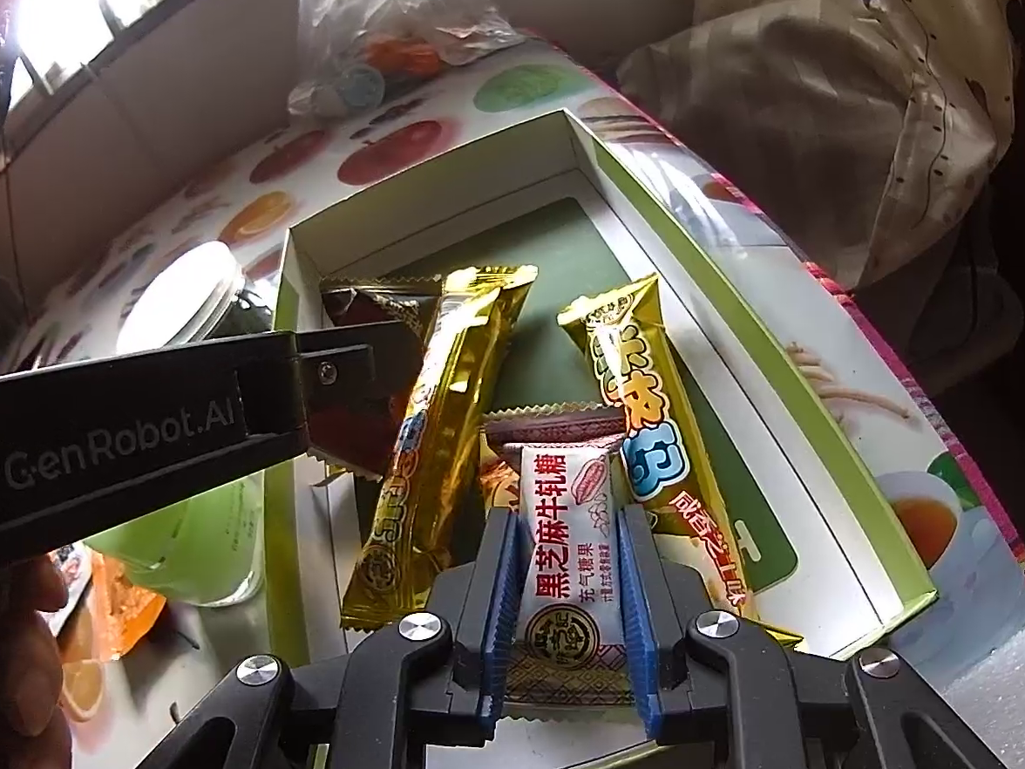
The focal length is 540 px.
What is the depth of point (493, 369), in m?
0.171
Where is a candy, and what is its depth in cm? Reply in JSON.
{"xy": [401, 559], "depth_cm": 13.2}
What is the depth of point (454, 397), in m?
0.153
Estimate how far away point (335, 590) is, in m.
0.152
